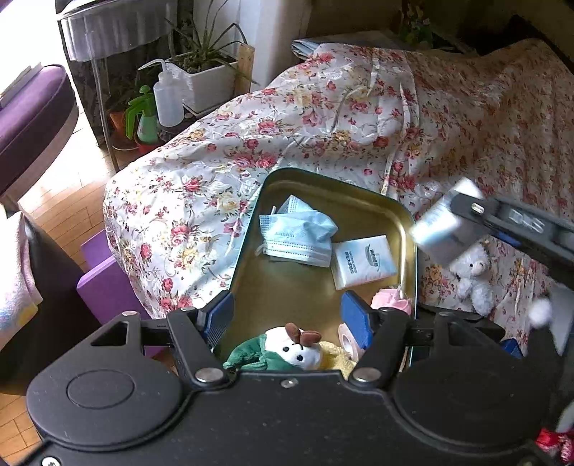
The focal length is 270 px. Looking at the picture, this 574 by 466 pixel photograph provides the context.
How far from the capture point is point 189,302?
0.260 metres

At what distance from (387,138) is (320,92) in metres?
0.113

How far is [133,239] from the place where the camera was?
0.295 m

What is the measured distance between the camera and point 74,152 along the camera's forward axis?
28.53 inches

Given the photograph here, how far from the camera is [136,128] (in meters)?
0.631

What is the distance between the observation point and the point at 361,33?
445mm

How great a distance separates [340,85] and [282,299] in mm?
290

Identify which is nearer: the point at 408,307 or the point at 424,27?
the point at 408,307

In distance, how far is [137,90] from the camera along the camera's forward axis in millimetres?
583

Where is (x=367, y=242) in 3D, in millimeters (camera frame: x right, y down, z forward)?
(85, 9, 286)

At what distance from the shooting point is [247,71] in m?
0.456

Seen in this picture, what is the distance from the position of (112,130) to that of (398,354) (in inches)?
36.97

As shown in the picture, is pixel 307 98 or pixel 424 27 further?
pixel 424 27

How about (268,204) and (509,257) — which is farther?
(509,257)

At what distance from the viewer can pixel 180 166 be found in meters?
0.321

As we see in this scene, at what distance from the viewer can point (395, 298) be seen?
0.254 m

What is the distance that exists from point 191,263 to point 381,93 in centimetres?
33.4

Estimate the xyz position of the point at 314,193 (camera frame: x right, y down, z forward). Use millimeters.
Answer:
(31, -50, 329)

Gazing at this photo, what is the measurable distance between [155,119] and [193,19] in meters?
0.304

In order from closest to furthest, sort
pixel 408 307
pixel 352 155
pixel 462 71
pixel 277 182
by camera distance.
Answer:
pixel 408 307
pixel 277 182
pixel 352 155
pixel 462 71

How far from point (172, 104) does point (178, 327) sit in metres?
0.533

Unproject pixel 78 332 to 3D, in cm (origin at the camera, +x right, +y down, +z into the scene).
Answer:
(-37.6, 17.6, 34.2)

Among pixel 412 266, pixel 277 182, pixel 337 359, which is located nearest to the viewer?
pixel 337 359
